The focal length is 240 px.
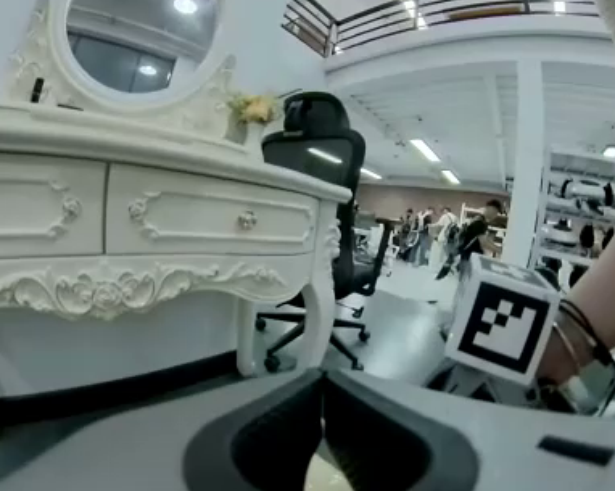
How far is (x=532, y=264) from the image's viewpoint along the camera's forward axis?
1475 millimetres

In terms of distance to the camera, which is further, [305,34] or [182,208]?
[305,34]

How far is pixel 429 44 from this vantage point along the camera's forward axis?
1967 mm

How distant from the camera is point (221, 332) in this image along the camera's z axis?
890mm

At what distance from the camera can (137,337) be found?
66.6 centimetres

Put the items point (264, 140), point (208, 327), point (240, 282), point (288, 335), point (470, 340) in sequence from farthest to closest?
point (288, 335) > point (264, 140) > point (208, 327) > point (240, 282) > point (470, 340)

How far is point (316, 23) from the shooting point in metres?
2.967

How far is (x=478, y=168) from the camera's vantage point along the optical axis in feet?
14.880

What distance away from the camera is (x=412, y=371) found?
1.093 m

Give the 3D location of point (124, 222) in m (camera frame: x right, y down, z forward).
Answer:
(-0.246, -0.030, 0.286)

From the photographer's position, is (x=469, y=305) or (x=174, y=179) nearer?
(x=469, y=305)

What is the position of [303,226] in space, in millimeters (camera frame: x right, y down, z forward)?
(-8, -39, 481)

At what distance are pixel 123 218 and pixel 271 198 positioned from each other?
0.757 ft

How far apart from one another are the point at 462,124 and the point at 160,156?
446.8cm

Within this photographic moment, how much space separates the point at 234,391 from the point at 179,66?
878 mm

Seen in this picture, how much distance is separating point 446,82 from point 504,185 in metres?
3.492

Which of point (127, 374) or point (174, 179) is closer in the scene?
point (174, 179)

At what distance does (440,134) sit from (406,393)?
496.8 cm

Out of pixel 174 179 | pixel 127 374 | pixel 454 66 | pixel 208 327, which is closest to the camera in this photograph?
pixel 174 179

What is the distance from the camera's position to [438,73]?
206.0cm

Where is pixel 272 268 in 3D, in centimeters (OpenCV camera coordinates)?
(-6.5, 4.2, 44.9)

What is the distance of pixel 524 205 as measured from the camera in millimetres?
1487

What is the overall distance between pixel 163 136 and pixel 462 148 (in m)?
5.063
